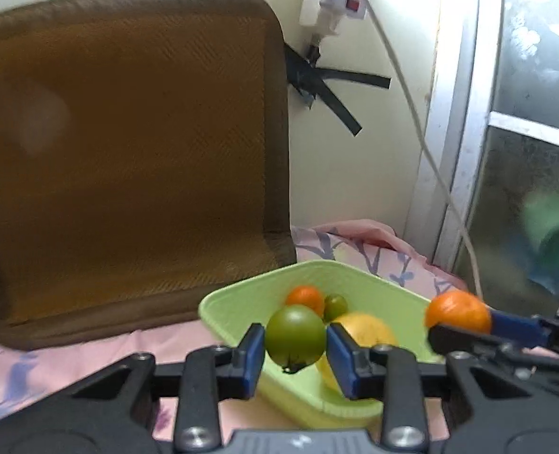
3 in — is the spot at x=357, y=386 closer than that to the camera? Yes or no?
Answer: no
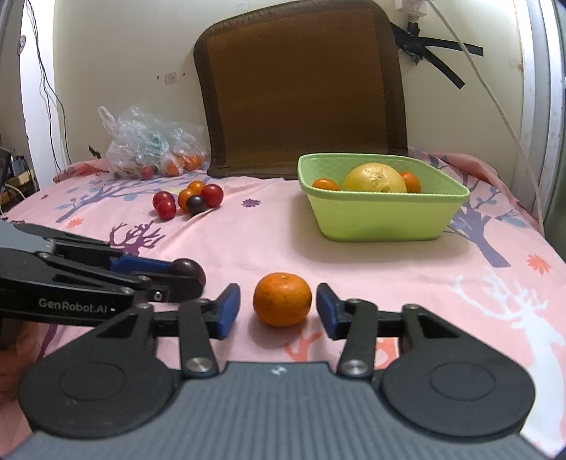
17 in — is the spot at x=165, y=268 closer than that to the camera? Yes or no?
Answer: yes
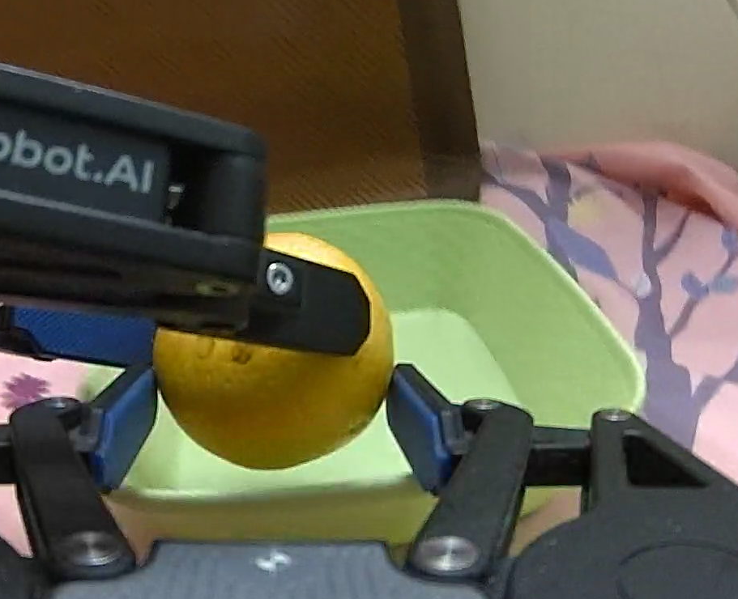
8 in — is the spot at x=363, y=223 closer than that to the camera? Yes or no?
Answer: no
